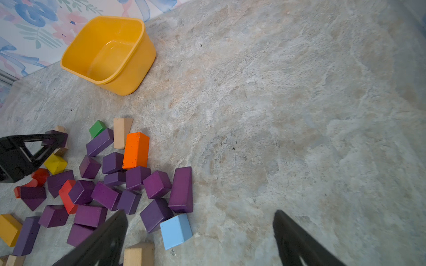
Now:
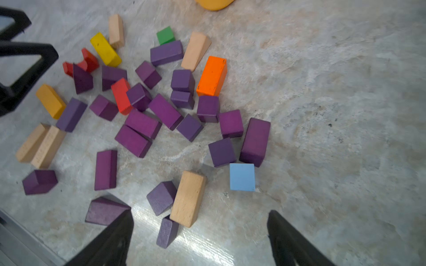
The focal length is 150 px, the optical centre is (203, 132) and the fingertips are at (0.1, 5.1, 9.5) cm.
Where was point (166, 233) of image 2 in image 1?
out of view
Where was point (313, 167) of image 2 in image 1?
[233, 191]
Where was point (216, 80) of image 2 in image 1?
[136, 152]
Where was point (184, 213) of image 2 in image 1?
out of view
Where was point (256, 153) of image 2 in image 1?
[179, 203]
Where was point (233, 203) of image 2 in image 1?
[181, 259]
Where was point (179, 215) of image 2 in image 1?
out of view
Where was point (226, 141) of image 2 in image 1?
[153, 203]
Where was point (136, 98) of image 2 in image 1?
[77, 196]
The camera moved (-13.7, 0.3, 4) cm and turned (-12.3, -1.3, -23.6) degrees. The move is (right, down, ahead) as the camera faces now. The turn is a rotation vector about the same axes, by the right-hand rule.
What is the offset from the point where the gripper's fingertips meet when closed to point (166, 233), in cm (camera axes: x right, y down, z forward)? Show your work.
Match in image 1: out of view, so can't triangulate
Estimated depth: about 21.1 cm
Right of the camera: about -5.2 cm
Down from the camera: about 13.2 cm
From the fingertips = (right, down, depth) - fingertips = (-5.2, 13.2, 21.1) - (0.1, 5.1, 9.5) = (-5.3, 8.1, 11.6) cm
Would closing now pinch that exact spot? no
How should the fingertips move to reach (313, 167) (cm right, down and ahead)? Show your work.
Match in image 1: (233, 191)
Lens distortion: small
With the camera's turn undone = (233, 191) rotated by (12.3, 1.3, 23.6) degrees = (216, 164)
Parallax in x = 216 - 313 = -97 px
Pixels from centre = 216 - 203 = 13 px
Depth = (focal length * move right - pixels from centre * move ahead) / parallax = (150 * (-13.7) - 13 * 4) / (-97) = (-2055 - 52) / (-97) = -2107 / (-97) = 21.7 cm
Right of the camera: about 16.0 cm
Down from the camera: about 4.7 cm
From the fingertips = (right, down, depth) - fingertips = (16.0, 4.7, 21.7) - (0.1, 5.1, 9.5) = (15.9, -0.4, 12.2) cm
Would closing now pinch that exact spot? no
